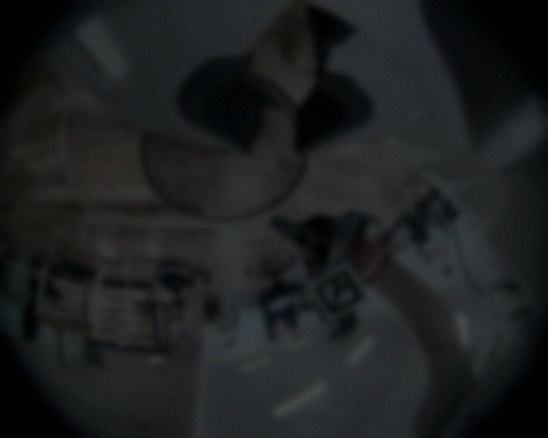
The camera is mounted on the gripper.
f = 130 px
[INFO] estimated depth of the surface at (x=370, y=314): 122.5in.
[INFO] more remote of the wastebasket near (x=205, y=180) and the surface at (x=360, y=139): The wastebasket near (x=205, y=180).
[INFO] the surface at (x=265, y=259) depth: 58.3in.
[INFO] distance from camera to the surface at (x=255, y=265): 61.5in.
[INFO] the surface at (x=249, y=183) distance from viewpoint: 21.1in.
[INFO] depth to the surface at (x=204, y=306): 148.0in.
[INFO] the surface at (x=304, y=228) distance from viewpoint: 8.2in.
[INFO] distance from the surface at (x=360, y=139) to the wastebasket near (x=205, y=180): 20.3in.
